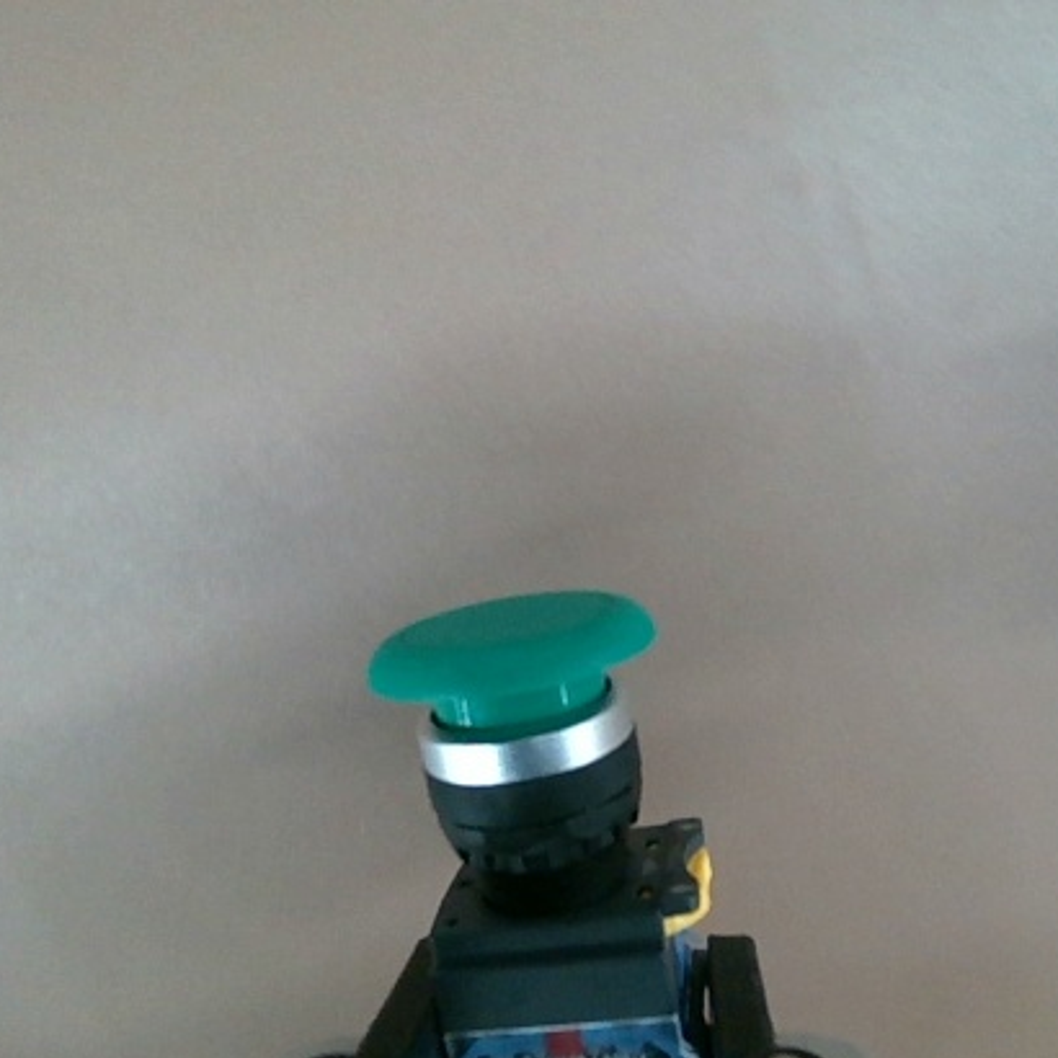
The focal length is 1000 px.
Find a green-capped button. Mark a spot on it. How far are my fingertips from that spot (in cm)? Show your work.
Where the fingertips would meet: at (583, 987), depth ≈ 16.4 cm
Green-capped button: at (519, 664), depth ≈ 12.3 cm
Ahead = object depth - fingertip depth = 12.3 - 16.4 = -4.1 cm
Right of the fingertips ≈ -0.5 cm
Down from the fingertips ≈ -5.5 cm
Total distance = √(ahead² + right² + down²) = √((-4.1)² + (-0.5)² + (-5.5)²) = 6.9 cm
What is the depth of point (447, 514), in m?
0.295
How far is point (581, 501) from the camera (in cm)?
29.0
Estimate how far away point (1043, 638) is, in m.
0.290
